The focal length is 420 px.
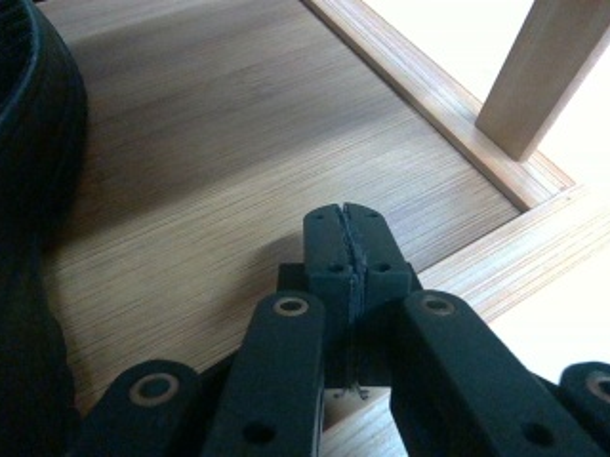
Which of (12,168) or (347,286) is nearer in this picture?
(347,286)

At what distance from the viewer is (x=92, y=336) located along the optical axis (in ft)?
0.33

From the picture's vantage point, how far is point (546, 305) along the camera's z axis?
0.372 ft

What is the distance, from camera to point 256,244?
0.12 meters

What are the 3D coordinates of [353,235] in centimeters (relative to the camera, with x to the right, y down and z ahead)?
(1.0, 0.1, 8.7)

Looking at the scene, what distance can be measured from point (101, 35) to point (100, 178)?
7.8 cm

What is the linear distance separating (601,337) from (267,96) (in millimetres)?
127

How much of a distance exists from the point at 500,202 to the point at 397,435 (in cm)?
7.5

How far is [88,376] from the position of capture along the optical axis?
96 millimetres

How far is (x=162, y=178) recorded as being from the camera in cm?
13.0

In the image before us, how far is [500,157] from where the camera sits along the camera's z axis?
131 millimetres

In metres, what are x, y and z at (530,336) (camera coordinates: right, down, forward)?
(0.059, 0.028, 0.109)

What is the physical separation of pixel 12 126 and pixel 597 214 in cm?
15.9

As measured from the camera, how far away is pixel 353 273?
7.6cm

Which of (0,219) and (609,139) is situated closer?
(0,219)

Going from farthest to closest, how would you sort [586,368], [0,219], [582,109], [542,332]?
[582,109]
[542,332]
[0,219]
[586,368]

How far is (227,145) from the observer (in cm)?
13.7

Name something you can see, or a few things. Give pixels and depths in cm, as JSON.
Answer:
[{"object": "corner post", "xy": [553, 65], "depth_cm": 10.6}]
